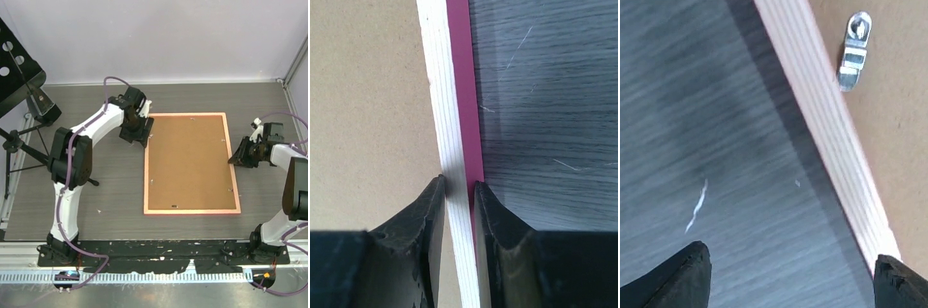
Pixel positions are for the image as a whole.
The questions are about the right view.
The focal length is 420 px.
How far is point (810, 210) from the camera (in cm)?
17.9
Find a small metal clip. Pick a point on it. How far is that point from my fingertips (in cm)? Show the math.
Where the fingertips would meet: pixel (793, 258), depth ≈ 14.9 cm
Small metal clip: pixel (853, 51), depth ≈ 14.5 cm
Ahead = object depth − fingertip depth = 14.5 − 14.9 = -0.4 cm
Right of the fingertips ≈ 2.1 cm
Down from the fingertips ≈ -7.2 cm
Distance = √(ahead² + right² + down²) = √((-0.4)² + 2.1² + (-7.2)²) = 7.5 cm
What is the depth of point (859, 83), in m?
0.153
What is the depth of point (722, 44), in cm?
14.0
